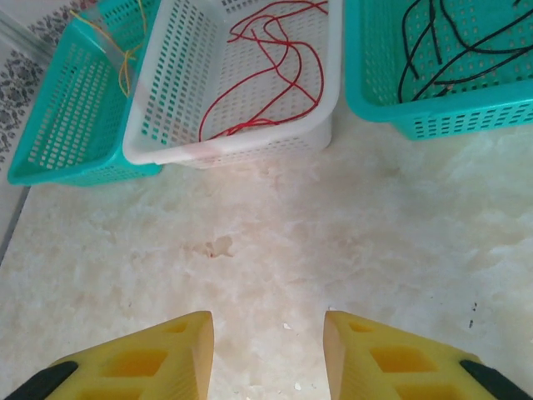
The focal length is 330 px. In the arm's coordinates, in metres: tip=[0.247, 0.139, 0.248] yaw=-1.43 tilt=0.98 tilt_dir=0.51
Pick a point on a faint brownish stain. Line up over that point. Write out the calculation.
Faint brownish stain: pixel (215, 247)
Where the gripper would land: (395, 344)
Gap right in the image ≈ -0.195 m
Gap up in the image ≈ 0.114 m
Image right, in the arm's axes = (cos(yaw), sin(yaw)) = (cos(-1.43), sin(-1.43)) = (0.140, -0.990)
Image up, in the arm's axes = (-sin(yaw), cos(yaw)) = (0.990, 0.140)
Move = gap right × image right + gap up × image up = -0.195 × (0.140, -0.990) + 0.114 × (0.990, 0.140) = (0.086, 0.209) m
Goal = tip + move = (0.247, 0.139) + (0.086, 0.209) = (0.333, 0.348) m
Distance to move = √(0.086² + 0.209²) = 0.226 m
Already lined up (within 0.02 m)? 0.226 ≥ 0.02, so no
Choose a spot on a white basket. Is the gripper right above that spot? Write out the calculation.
White basket: pixel (250, 146)
Where the gripper would land: (395, 344)
Gap right in the image ≈ -0.086 m
Gap up in the image ≈ 0.168 m
Image right, in the arm's axes = (cos(yaw), sin(yaw)) = (cos(-1.43), sin(-1.43)) = (0.140, -0.990)
Image up, in the arm's axes = (-sin(yaw), cos(yaw)) = (0.990, 0.140)
Move = gap right × image right + gap up × image up = -0.086 × (0.140, -0.990) + 0.168 × (0.990, 0.140) = (0.154, 0.109) m
Goal = tip + move = (0.247, 0.139) + (0.154, 0.109) = (0.401, 0.248) m
Distance to move = √(0.154² + 0.109²) = 0.189 m
Lined up (within 0.02 m)? 0.189 ≥ 0.02, so no
